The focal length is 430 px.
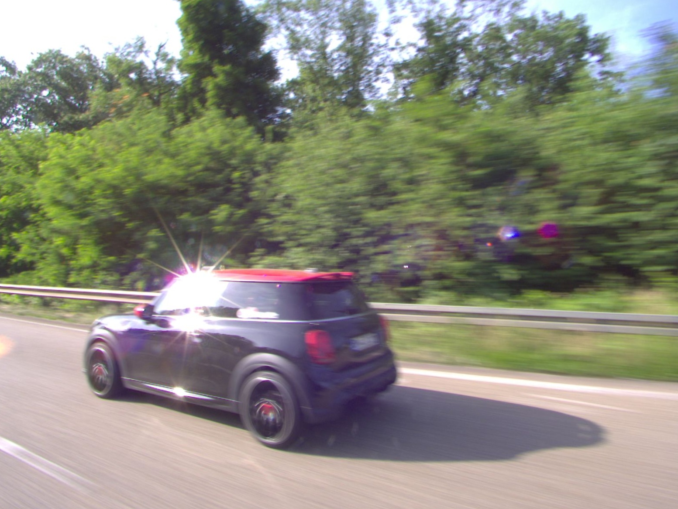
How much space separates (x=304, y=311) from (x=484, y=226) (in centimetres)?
843

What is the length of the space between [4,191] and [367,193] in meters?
23.8

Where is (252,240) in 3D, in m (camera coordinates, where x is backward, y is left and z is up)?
(-15.45, 3.13, 0.48)

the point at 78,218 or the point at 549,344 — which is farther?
the point at 78,218

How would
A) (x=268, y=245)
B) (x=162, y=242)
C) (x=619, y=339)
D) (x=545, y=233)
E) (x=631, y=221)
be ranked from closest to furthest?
(x=619, y=339)
(x=631, y=221)
(x=545, y=233)
(x=162, y=242)
(x=268, y=245)

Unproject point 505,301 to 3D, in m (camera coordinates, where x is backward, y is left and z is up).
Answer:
(-10.69, -4.14, -1.12)

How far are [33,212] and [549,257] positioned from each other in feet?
80.6

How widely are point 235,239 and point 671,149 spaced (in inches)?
497

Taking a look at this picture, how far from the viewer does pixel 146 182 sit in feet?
53.9

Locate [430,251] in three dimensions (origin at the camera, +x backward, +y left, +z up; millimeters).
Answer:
(-12175, -2585, 78)

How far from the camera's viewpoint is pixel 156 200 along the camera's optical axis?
15.6 meters

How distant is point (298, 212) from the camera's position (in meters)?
16.0

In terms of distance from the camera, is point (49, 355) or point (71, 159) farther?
point (71, 159)

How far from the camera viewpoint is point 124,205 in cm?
1565

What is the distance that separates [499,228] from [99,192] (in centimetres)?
1380

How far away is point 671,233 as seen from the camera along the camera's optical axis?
9.92 m

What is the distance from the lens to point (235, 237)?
1541 centimetres

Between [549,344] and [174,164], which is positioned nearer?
[549,344]

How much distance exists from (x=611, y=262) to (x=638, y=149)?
283 centimetres

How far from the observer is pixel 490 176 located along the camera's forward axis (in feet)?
40.4

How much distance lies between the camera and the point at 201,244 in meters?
15.5

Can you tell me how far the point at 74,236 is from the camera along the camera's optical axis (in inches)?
566

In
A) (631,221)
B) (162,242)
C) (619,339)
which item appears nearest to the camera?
(619,339)
